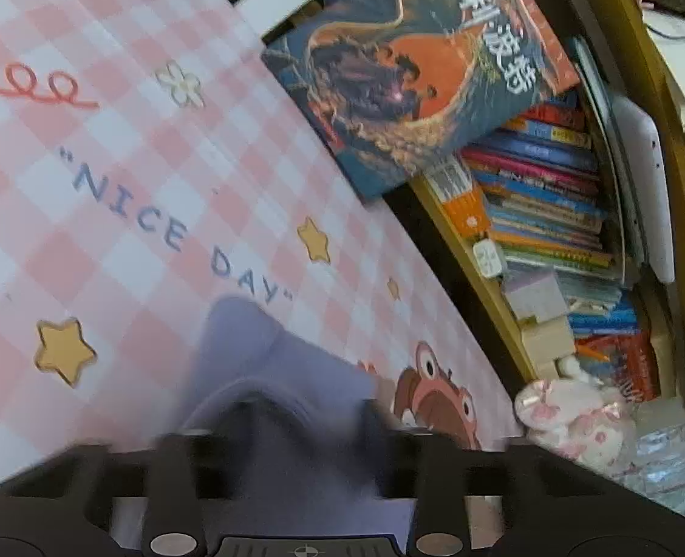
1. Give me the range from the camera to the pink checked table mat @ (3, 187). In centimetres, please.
It's roughly 13.9 centimetres from the lens.
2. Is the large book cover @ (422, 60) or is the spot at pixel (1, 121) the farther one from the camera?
The large book cover @ (422, 60) is the more distant one.
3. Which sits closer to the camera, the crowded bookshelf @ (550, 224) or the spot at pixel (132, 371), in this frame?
That's the spot at pixel (132, 371).
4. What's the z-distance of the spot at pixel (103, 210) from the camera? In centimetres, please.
Depth: 17.9 centimetres.
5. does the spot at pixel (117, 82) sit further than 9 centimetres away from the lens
yep
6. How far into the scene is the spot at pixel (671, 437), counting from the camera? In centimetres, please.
68.5 centimetres from the camera.
